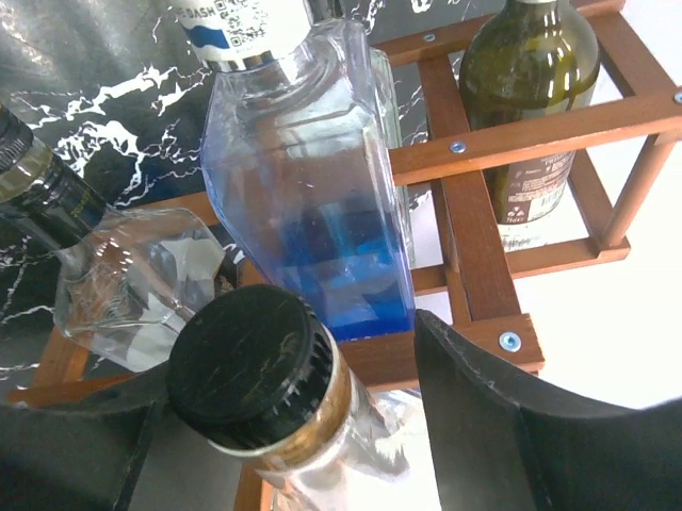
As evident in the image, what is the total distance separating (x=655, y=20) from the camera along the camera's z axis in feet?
1.488

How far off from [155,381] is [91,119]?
8.00 inches

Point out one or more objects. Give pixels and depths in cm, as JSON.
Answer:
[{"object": "green wine bottle", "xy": [533, 96], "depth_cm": 22.1}, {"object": "black-capped bottle", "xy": [250, 373], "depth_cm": 6.9}]

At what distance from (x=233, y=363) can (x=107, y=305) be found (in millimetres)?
138

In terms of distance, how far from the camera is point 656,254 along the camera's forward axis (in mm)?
537

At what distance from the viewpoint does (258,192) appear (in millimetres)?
129

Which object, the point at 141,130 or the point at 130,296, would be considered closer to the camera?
the point at 130,296

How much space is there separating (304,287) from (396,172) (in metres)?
0.077

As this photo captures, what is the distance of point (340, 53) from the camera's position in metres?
0.126

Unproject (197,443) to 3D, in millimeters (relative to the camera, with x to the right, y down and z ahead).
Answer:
(-28, 36, 81)

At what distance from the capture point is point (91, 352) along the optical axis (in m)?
0.214

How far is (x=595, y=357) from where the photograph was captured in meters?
0.453

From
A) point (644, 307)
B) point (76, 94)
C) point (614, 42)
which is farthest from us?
point (644, 307)

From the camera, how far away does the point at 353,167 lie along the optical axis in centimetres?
12.5

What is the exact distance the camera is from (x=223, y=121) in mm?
119

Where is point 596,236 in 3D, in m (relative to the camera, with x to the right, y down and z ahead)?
(0.176, -0.016, 0.287)
